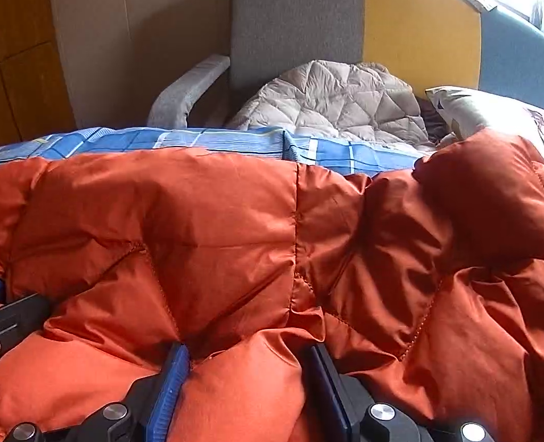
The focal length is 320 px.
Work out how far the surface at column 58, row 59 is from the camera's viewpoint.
About 1.159 m.
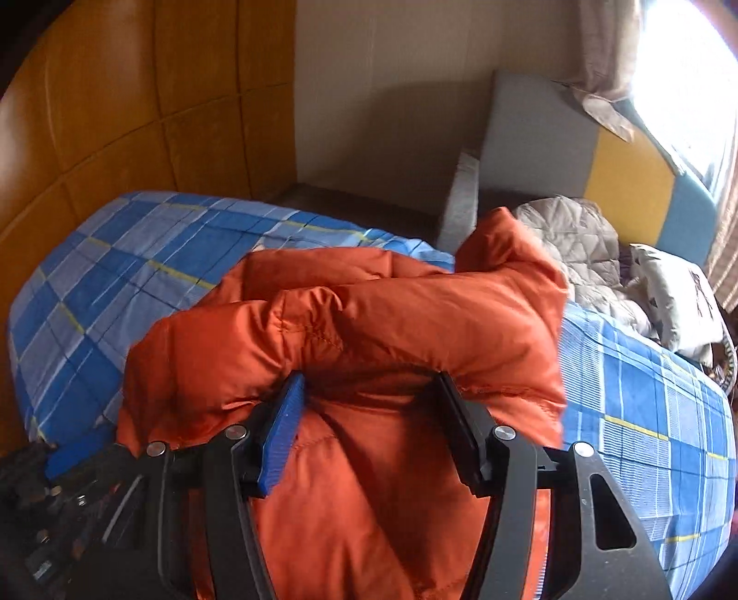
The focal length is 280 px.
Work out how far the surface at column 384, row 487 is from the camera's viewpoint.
About 0.094 m.
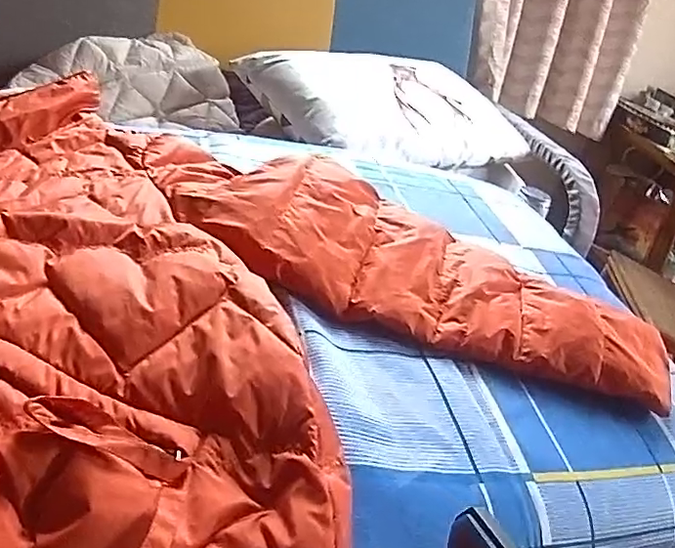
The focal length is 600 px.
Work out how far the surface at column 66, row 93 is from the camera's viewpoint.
About 0.538 m.
